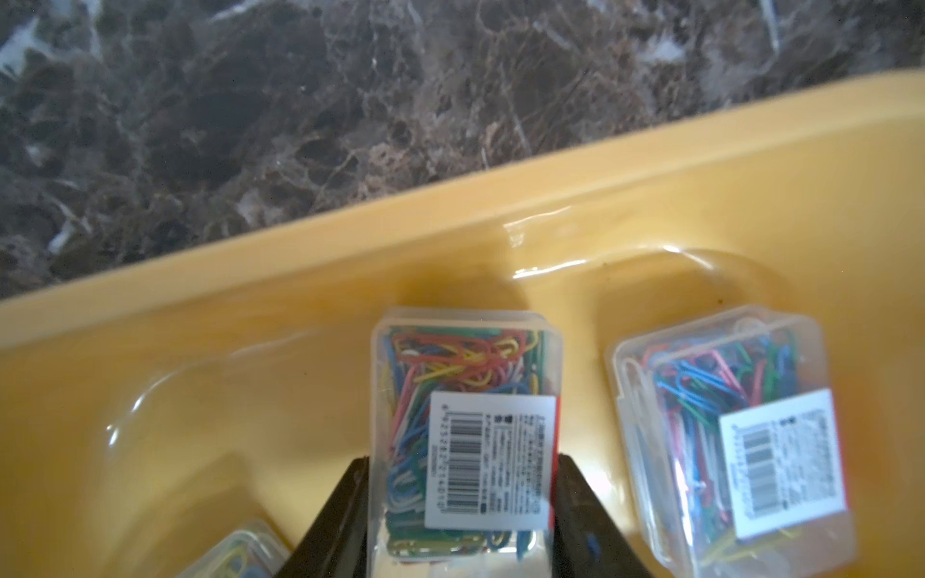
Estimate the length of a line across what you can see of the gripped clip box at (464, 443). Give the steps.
Actual span: about 4.6 cm
Endpoints: (371, 442), (556, 444)
Span in pixels = sqrt((556 - 371)^2 + (444 - 442)^2) = 185 px
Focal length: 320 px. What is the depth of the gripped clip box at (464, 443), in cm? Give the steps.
Depth = focal length * actual span / span in pixels = 320 * 4.6 / 185 = 8.0 cm
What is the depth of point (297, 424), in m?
0.105
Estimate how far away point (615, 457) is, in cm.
11.1
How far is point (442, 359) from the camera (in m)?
0.081
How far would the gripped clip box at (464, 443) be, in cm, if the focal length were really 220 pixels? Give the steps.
Depth = focal length * actual span / span in pixels = 220 * 4.6 / 185 = 5.5 cm
